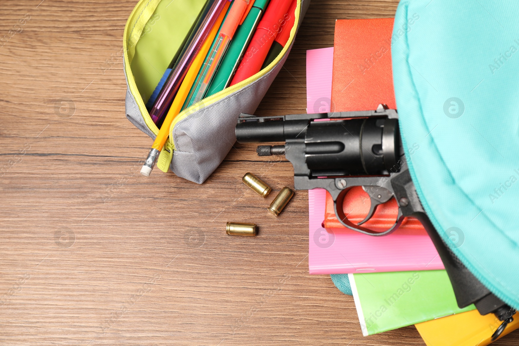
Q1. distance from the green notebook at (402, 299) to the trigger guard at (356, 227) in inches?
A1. 2.4 inches.

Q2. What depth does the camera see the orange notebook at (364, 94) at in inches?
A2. 14.2 inches.

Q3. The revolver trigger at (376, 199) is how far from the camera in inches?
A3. 13.2 inches.

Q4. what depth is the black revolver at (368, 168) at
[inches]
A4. 12.8 inches.

